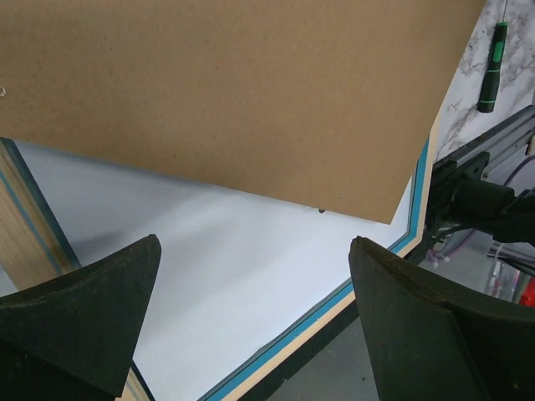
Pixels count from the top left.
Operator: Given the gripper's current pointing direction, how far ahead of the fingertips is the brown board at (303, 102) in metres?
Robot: 0.085
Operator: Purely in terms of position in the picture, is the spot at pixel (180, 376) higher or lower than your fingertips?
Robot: lower
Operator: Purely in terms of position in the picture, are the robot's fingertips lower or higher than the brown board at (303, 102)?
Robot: lower
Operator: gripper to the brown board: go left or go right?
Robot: right
